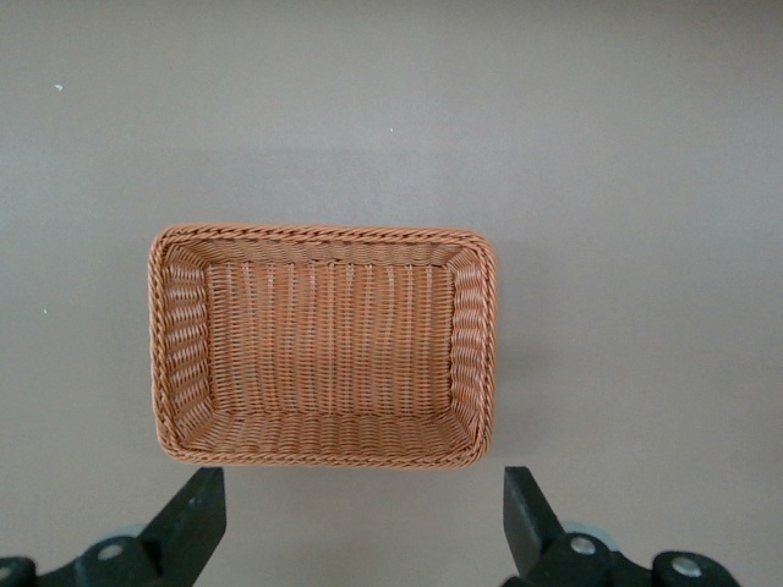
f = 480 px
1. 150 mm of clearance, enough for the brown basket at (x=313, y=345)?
No
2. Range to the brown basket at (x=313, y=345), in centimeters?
Looking through the camera, the brown basket at (x=313, y=345) is about 52.7 cm away.
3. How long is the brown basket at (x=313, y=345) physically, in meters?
End to end, the brown basket at (x=313, y=345) spans about 0.336 m.
